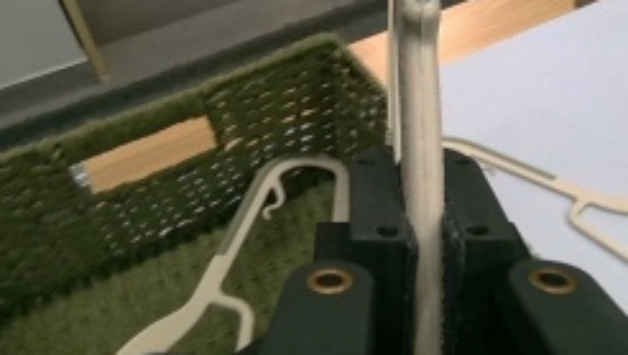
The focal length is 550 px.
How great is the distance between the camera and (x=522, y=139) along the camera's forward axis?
1.428ft

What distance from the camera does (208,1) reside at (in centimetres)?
169.9

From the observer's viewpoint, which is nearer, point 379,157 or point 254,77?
point 379,157

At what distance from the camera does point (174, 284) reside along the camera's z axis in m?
0.365

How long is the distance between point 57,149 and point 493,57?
0.379 m

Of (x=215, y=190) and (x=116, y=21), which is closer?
(x=215, y=190)

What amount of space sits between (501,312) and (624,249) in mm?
346

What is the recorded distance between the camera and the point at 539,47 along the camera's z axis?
1.677ft

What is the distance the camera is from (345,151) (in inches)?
15.24

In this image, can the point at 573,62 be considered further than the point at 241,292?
Yes

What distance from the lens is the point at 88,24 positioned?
164.6 centimetres

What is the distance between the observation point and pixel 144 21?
1.640m

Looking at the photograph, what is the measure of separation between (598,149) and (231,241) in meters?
0.297

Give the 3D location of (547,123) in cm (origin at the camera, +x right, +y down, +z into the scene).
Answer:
(19.4, -4.5, 44.5)

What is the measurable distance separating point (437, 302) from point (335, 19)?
1601mm

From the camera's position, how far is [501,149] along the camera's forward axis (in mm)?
430

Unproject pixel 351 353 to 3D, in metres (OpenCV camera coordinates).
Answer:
(0.004, 0.019, 0.059)

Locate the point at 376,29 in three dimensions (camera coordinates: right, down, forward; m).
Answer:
(0.181, -0.425, 1.565)

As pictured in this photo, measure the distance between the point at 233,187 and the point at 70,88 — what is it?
1222 millimetres

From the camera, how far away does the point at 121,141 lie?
0.315m

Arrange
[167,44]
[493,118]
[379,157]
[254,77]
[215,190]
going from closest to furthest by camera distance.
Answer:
[379,157] → [254,77] → [215,190] → [493,118] → [167,44]

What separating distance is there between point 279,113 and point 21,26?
1.165 m

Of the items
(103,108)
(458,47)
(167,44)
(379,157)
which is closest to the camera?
(379,157)
